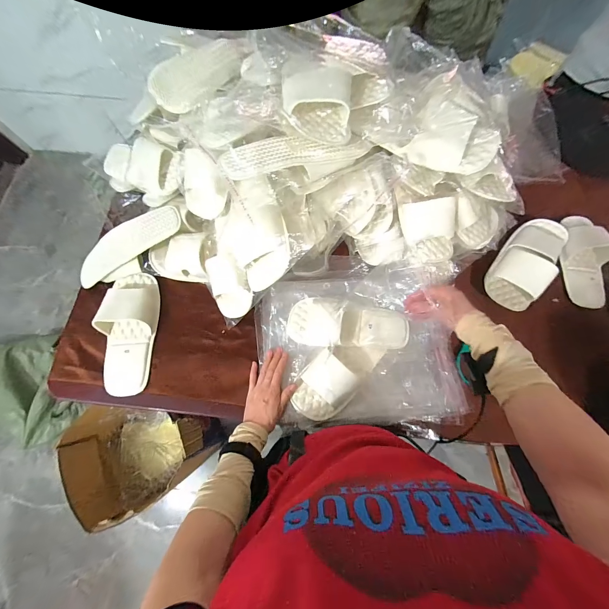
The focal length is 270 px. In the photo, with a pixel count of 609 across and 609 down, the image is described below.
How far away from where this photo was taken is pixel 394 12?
137.7 cm

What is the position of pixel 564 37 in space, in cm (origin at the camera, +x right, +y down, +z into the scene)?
(108.3, -110.9, 111.2)

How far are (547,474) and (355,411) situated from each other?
28.1cm

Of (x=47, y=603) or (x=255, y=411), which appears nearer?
(x=255, y=411)

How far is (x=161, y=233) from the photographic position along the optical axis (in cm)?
61.7

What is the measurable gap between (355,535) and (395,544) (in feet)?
0.094

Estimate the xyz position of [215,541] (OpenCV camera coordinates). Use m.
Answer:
(-0.108, 0.287, 0.323)

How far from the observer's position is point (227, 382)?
1.915 feet

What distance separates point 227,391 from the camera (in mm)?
582

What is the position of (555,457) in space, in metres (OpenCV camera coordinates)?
(0.298, 0.182, 0.318)

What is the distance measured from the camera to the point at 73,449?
91.3 centimetres

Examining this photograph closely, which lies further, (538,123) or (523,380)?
(538,123)

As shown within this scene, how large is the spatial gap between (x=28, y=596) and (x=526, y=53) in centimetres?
301.6

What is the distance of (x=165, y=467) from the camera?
3.378 ft

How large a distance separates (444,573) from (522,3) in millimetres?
1916

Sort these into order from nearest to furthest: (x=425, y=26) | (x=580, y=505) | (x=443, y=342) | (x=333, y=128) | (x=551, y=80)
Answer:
(x=580, y=505), (x=333, y=128), (x=443, y=342), (x=551, y=80), (x=425, y=26)

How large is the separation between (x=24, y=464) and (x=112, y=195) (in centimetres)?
139.5

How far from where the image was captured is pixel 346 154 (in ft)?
1.516

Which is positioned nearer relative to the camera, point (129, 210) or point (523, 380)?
point (523, 380)

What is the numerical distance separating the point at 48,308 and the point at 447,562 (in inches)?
74.07

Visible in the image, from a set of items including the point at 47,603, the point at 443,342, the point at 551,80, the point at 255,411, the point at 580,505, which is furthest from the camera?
the point at 47,603

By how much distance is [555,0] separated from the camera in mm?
1089

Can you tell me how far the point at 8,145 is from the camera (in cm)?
165.9
